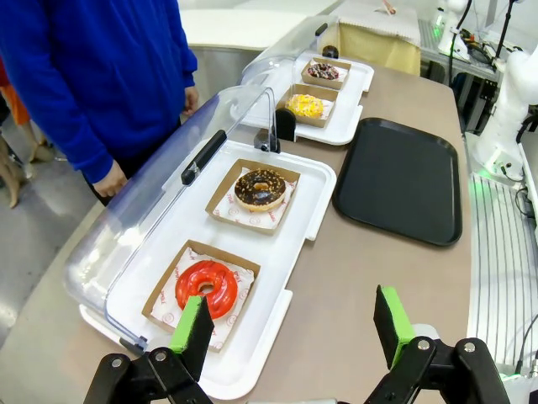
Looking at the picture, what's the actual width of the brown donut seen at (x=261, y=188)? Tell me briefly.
About 9.1 centimeters across.
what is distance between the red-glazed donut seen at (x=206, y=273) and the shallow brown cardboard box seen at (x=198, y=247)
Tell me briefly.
Straight line: 6.0 centimeters.
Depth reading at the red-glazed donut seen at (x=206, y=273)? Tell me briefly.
Maybe 43.3 centimeters.
